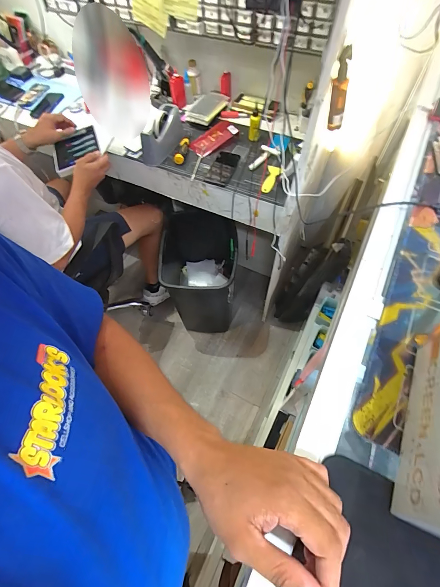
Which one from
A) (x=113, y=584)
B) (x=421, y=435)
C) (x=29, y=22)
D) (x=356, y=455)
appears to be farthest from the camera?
(x=29, y=22)

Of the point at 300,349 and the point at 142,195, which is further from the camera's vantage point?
the point at 142,195

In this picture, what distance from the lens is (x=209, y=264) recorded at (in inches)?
57.80

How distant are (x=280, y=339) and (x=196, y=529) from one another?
2.672 ft

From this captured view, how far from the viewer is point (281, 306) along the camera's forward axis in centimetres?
140.9

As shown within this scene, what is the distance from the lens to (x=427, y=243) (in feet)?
1.391

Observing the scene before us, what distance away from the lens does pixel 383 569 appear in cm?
25.5

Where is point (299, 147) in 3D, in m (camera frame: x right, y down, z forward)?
(0.261, -0.482, 0.974)

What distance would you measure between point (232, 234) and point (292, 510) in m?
1.203

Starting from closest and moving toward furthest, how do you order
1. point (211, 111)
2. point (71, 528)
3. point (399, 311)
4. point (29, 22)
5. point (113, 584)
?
point (71, 528) < point (113, 584) < point (399, 311) < point (211, 111) < point (29, 22)

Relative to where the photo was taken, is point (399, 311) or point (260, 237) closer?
point (399, 311)

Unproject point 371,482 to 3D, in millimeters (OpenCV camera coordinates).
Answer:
(147, 183, 288)

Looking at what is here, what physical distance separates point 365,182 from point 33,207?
112.0cm

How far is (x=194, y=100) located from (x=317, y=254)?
2.514ft

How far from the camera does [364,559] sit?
26.0 cm

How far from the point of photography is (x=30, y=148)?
38.02 inches

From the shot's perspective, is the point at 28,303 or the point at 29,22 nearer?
the point at 28,303

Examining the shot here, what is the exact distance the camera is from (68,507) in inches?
7.33

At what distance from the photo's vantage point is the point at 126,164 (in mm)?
1028

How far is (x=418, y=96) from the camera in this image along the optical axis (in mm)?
896

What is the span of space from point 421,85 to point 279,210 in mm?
561

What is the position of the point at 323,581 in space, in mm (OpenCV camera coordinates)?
(75, 209, 215)

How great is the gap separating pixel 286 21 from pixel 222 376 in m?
1.263
